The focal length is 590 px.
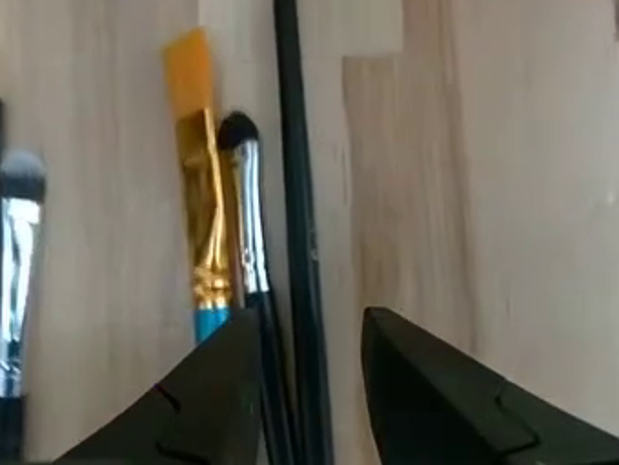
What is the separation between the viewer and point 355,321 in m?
0.121

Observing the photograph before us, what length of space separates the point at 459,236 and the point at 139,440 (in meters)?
0.081

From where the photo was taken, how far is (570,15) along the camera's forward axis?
0.127 m

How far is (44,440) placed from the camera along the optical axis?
11.8 centimetres

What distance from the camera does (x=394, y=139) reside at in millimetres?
125

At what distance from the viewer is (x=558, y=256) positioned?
0.122m

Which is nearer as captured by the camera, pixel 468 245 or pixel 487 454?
pixel 487 454

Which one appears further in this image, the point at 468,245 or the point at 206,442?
the point at 468,245

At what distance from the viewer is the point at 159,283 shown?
4.79 inches

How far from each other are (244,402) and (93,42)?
0.293 feet

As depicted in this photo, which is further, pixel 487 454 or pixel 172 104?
pixel 172 104

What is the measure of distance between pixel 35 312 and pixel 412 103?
0.090m

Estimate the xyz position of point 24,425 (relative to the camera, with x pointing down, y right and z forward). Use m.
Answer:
(0.040, -0.059, 0.118)

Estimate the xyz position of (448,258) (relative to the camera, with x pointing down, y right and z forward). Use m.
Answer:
(0.005, 0.028, 0.122)

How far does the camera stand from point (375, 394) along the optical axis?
0.102 m

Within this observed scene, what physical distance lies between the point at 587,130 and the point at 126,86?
0.096 m

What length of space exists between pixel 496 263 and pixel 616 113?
3.9cm

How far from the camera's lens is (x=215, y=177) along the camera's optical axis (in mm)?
120

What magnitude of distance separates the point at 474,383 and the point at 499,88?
0.071 m

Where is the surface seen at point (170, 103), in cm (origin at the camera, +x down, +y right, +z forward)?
(-2.8, -3.0, 12.6)

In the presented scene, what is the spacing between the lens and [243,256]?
0.118 m
